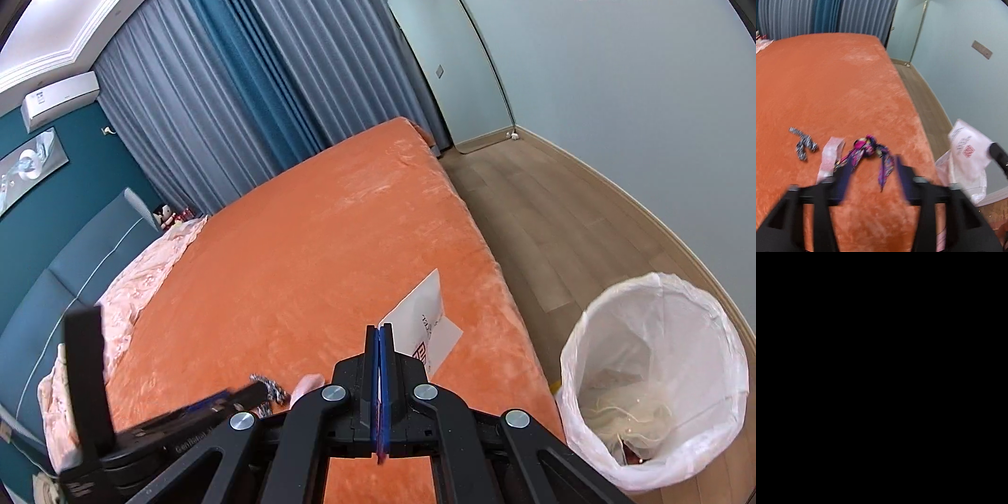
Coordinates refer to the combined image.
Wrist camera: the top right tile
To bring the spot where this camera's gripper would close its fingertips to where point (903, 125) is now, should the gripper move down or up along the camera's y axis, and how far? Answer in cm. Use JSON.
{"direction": "up", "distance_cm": 3.6}

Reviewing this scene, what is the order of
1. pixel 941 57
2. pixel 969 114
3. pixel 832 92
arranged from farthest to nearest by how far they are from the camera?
pixel 941 57 → pixel 969 114 → pixel 832 92

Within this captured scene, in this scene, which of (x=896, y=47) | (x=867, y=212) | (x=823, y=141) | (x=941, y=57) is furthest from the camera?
(x=896, y=47)

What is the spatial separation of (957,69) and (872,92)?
113.8 cm

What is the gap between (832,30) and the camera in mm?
1263

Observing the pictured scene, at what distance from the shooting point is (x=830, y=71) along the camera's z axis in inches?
19.15

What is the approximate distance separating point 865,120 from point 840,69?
1.085 ft

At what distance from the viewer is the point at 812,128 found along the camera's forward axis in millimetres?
304

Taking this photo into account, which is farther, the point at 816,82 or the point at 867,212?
the point at 816,82

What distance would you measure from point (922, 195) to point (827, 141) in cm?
28.7

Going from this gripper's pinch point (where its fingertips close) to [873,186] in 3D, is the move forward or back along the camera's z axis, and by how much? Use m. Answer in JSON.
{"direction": "forward", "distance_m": 0.125}

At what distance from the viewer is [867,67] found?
1.889 ft

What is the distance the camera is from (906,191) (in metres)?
0.07

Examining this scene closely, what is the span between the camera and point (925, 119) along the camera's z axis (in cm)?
119.3

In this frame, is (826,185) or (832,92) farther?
(832,92)

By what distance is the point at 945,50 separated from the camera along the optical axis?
3.613 feet

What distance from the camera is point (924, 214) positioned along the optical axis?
0.05m

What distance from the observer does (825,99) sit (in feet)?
1.25

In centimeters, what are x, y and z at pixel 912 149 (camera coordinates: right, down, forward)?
(9.3, 6.9, 34.7)

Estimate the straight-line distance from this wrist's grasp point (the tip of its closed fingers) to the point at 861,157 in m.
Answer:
0.17

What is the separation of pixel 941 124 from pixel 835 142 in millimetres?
1236

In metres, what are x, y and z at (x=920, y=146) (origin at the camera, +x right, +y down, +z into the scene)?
(0.122, 0.066, 0.362)

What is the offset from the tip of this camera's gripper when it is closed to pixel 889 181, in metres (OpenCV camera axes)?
(0.029, 0.101, 0.142)

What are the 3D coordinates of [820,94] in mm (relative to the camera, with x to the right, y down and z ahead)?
(-226, -118, 387)

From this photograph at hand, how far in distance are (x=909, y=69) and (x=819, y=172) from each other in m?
2.08

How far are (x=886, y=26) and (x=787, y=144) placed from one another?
2002mm
